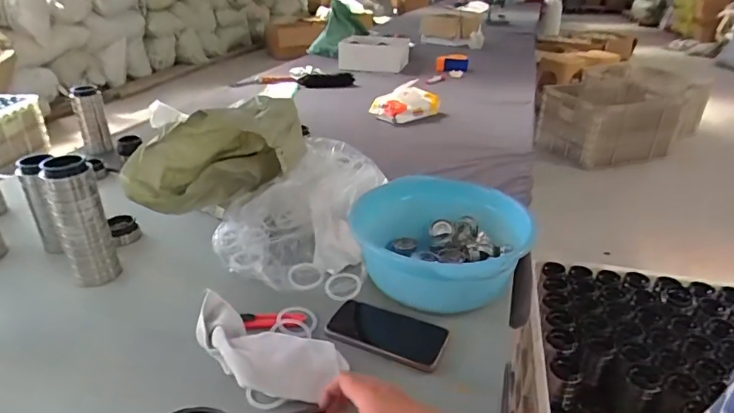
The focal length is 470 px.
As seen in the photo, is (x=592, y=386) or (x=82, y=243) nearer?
(x=82, y=243)

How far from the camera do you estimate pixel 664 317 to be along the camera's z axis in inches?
44.40

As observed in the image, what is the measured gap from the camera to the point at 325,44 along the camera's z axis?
8.235 ft

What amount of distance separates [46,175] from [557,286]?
1144 millimetres

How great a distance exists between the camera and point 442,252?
0.821m

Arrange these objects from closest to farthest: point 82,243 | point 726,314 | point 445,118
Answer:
point 82,243, point 726,314, point 445,118

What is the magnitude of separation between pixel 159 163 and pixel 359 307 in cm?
41.2

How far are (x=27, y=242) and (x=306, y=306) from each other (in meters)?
0.622

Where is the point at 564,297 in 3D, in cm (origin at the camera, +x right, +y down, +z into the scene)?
(50.2, 23.1, 119.7)

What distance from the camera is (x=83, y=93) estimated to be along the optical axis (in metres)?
1.216

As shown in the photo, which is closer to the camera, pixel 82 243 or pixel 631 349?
pixel 82 243

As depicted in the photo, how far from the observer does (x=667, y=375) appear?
0.963m

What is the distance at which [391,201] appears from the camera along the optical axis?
0.832m

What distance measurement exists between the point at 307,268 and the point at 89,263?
352mm

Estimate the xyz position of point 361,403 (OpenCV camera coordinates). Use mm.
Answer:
(-6, 199, 474)

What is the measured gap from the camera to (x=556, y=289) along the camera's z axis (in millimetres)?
1229

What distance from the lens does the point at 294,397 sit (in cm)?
55.8

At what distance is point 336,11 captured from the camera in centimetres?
246.9

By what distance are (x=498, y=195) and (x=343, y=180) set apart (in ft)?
0.906

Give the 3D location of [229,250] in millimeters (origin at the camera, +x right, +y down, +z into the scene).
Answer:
(-248, 80, 851)

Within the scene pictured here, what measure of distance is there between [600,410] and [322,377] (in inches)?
28.81

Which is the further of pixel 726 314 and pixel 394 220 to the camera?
pixel 726 314

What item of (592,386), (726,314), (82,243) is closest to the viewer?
(82,243)
